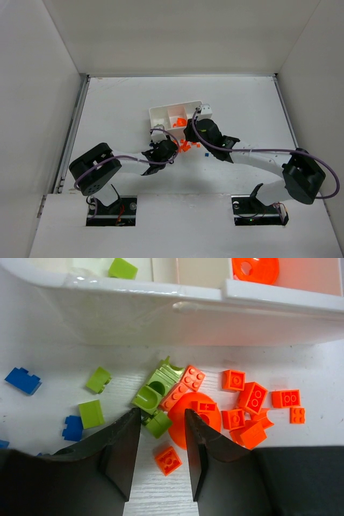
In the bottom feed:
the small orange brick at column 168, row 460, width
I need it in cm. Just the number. 1.7
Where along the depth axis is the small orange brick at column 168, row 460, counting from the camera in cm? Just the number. 15.8
